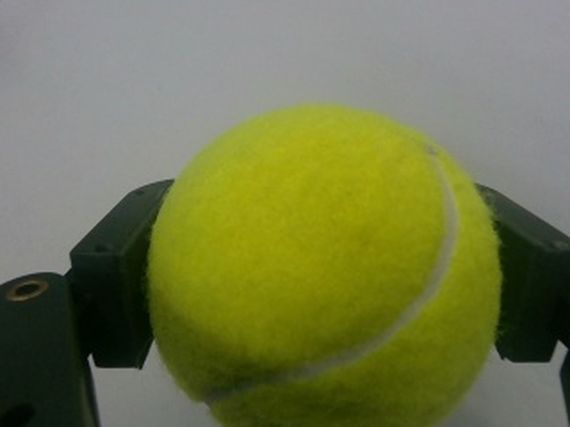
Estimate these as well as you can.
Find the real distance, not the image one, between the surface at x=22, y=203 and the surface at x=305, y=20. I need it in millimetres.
184
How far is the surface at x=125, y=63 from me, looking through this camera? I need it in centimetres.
23.2
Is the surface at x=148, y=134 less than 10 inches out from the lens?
Yes
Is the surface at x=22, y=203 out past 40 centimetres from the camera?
No
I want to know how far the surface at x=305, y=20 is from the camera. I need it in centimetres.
21.6
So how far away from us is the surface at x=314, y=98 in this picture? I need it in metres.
0.194
